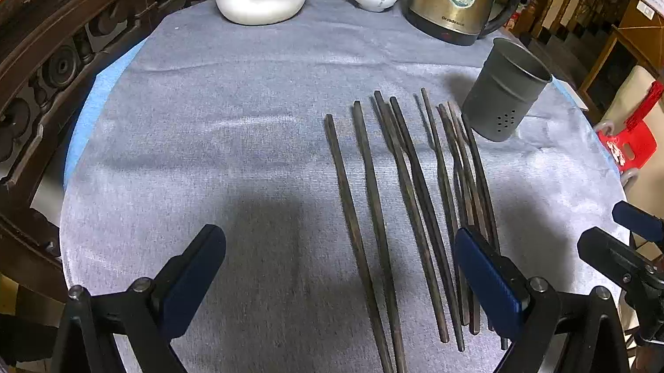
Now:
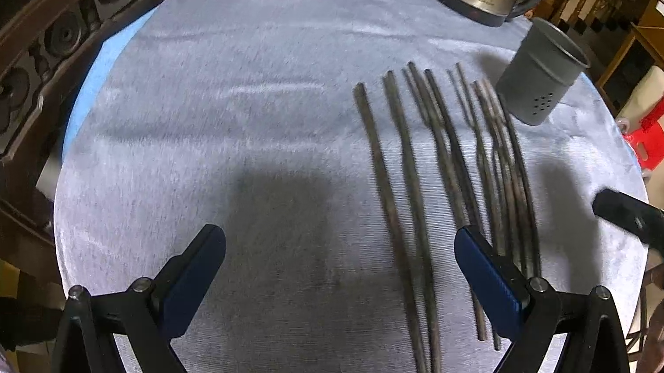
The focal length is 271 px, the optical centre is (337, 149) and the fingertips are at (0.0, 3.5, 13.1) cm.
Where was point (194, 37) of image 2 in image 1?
[180, 71]
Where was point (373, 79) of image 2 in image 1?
[341, 109]
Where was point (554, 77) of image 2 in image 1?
[515, 95]
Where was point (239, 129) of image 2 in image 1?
[223, 160]
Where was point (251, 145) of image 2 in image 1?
[233, 174]
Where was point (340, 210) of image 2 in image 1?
[310, 229]
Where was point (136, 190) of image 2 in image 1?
[135, 214]
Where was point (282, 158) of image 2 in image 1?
[259, 186]
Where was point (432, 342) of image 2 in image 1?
[395, 342]
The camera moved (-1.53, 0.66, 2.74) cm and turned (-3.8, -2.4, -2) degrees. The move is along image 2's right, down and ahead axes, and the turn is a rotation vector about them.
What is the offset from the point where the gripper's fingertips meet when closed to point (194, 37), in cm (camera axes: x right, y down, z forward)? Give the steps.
Match in image 1: (180, 71)
Lens distortion: too large to triangulate
Depth ~ 25.6 cm
Right of the camera ~ -16.1 cm
Down from the camera ~ -12.7 cm
From the fingertips = (right, down, depth) - fingertips = (-16.1, -12.7, 25.6) - (0.0, 3.5, 13.1) = (-16.1, -16.2, 12.5) cm
Between the fingers? no
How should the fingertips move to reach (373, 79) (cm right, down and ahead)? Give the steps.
Match in image 1: (341, 109)
Lens distortion: small
With the camera's turn undone = (341, 109) rotated by (3.8, 2.4, 2) degrees = (354, 91)
Shift in x = 354 - 373 = -19 px
Pixels from centre = 354 - 337 = 17 px
Depth = (focal length * move right - pixels from centre * move ahead) / shift = (271 * (-1.53) - 17 * 2.74) / (-19) = (-414.63 - 46.58) / (-19) = -461.21 / (-19) = 24.3 cm
Right of the camera ~ 3.3 cm
Down from the camera ~ -6.5 cm
From the fingertips = (right, down, depth) - fingertips = (3.3, -6.5, 24.3) - (0.0, 3.5, 13.1) = (3.3, -10.0, 11.2) cm
Between the fingers? no
